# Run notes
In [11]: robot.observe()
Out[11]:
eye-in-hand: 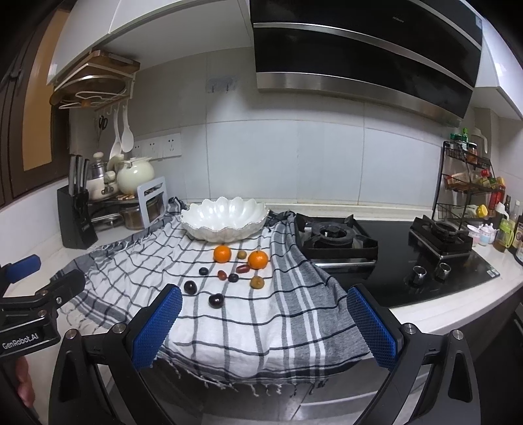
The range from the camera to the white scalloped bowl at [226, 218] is 28 inches.
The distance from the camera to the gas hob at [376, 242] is 17 inches.
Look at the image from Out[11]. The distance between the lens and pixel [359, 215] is 30 inches.
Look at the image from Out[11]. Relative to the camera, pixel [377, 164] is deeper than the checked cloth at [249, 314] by 14 inches.
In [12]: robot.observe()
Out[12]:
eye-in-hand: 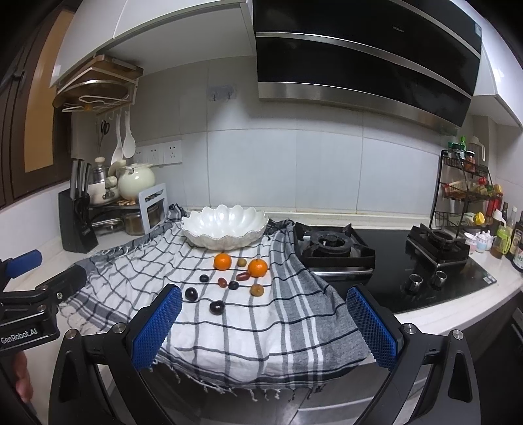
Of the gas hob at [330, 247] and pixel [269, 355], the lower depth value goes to pixel [269, 355].
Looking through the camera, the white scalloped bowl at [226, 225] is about 29 inches away.
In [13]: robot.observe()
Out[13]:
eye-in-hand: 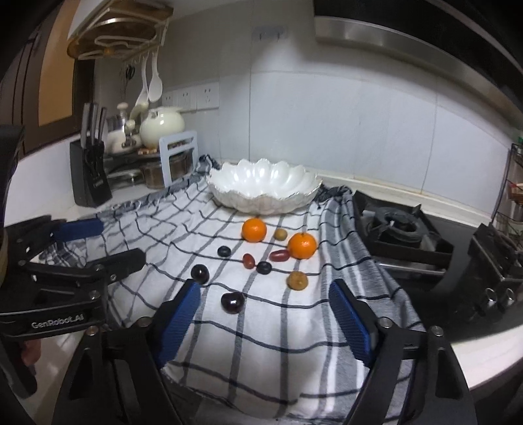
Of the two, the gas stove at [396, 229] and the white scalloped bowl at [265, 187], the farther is the white scalloped bowl.
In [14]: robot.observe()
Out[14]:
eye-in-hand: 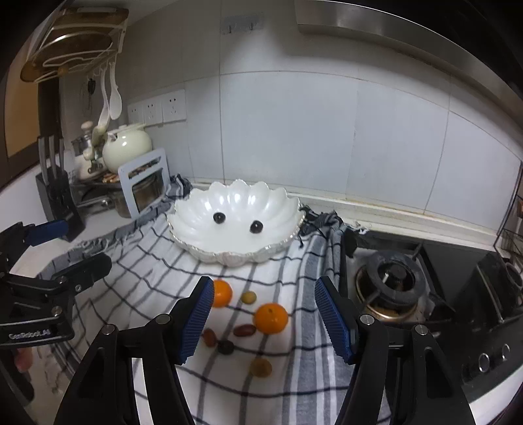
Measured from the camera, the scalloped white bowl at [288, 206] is 18 inches away.
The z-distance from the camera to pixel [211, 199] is 20 inches.
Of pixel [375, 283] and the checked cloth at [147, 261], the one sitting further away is the checked cloth at [147, 261].
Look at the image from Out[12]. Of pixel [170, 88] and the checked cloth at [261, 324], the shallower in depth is the checked cloth at [261, 324].
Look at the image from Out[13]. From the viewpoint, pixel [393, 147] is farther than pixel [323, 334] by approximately 12 inches.
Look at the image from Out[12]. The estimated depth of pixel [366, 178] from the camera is 28 inches.
